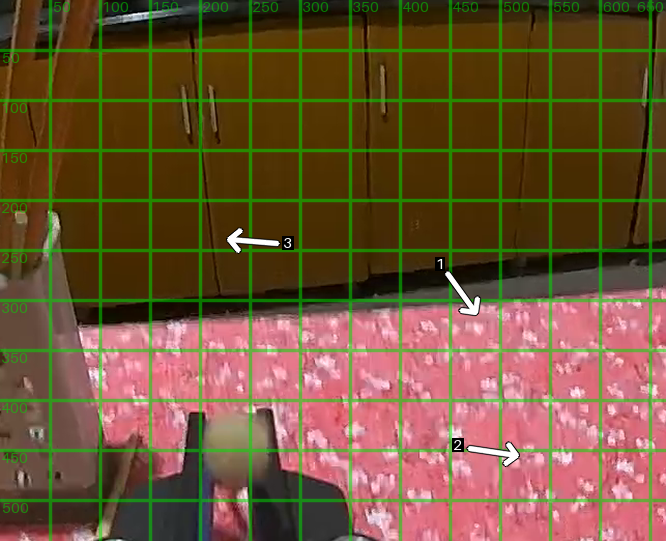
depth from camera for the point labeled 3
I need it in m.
1.53

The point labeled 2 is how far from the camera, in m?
0.34

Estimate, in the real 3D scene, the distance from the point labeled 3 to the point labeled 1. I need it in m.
1.12

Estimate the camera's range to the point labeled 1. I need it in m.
0.47

